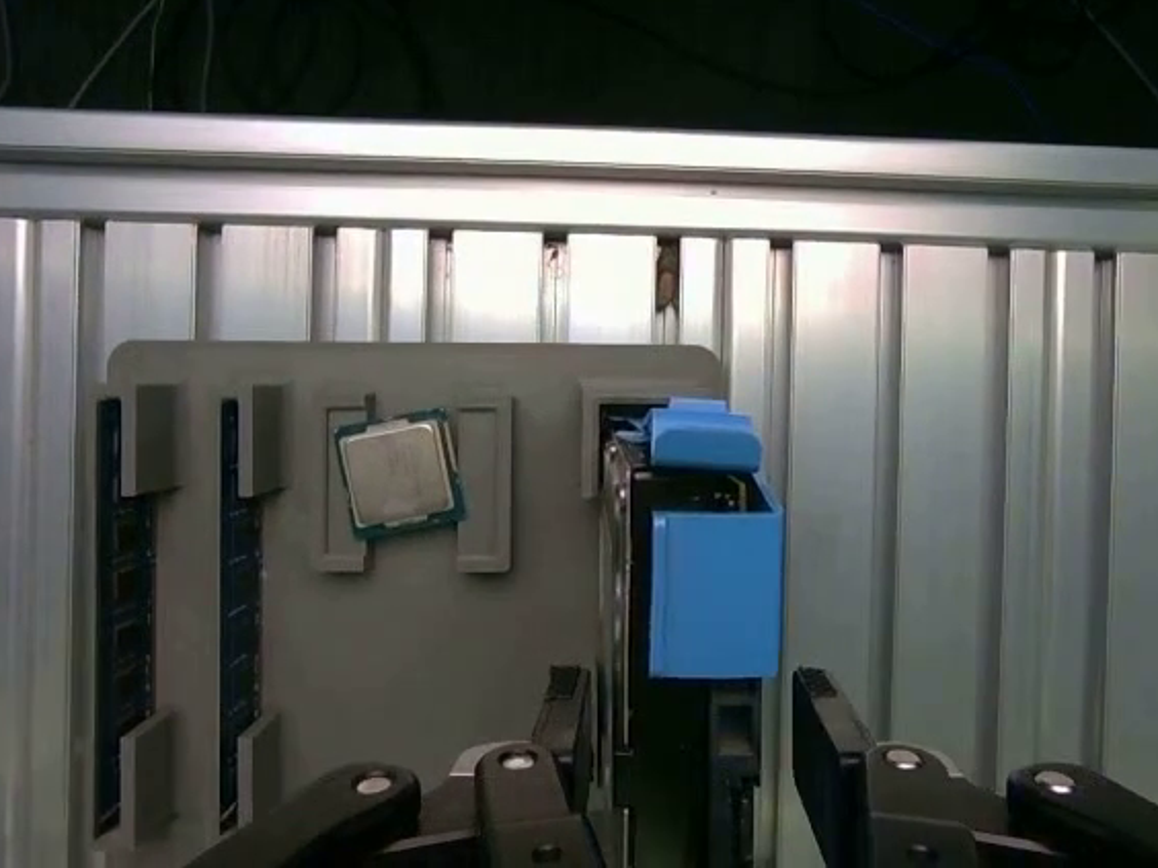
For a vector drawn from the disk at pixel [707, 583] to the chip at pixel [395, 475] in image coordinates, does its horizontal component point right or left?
left
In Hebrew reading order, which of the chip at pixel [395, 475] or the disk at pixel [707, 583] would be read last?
the chip
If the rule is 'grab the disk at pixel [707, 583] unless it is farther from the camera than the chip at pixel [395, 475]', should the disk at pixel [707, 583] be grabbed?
yes
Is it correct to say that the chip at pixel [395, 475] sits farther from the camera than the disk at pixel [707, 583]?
yes
